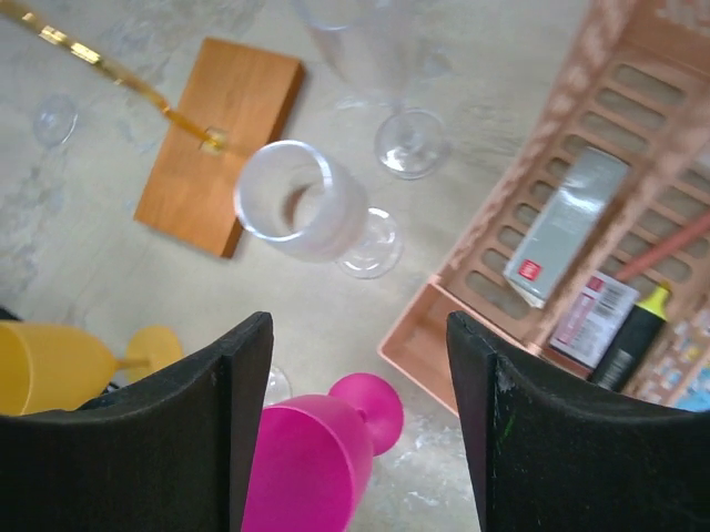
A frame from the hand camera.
In this image, the depth of point [374, 380] is roughly 39cm.
In this image, the depth of point [661, 296] is roughly 33cm.
In this image, the depth of point [416, 222] is roughly 40cm.
In this image, the depth of point [652, 188] is roughly 28cm.
In this image, the depth of point [539, 390] is roughly 8cm.
